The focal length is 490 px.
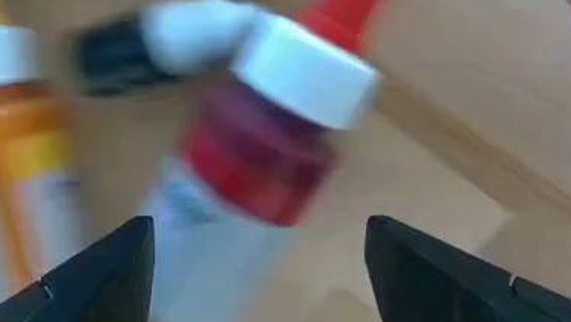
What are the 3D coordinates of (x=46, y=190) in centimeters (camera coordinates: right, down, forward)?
(-6.2, 0.8, 12.2)

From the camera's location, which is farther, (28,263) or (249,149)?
(28,263)

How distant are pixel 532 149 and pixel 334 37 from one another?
5.9cm

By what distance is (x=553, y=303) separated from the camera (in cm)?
7.2

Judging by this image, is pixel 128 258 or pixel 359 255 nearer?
pixel 128 258

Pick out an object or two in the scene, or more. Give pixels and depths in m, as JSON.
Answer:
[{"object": "red bottle", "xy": [236, 176], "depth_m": 0.102}]

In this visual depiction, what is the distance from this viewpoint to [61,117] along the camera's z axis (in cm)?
14.2

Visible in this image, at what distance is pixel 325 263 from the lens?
14.2cm

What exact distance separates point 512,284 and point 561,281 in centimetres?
6.8

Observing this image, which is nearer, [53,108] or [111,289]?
[111,289]

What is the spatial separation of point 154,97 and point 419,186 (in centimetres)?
7.5

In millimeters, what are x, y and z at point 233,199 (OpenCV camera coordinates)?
(-11, 8, 103)

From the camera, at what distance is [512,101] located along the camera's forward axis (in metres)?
0.124

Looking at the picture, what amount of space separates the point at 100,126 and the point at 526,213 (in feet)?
0.382

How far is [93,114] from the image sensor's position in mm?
140

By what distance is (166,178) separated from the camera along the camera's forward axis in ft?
0.369

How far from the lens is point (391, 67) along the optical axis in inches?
4.93

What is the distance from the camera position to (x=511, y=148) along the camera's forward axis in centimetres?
12.7
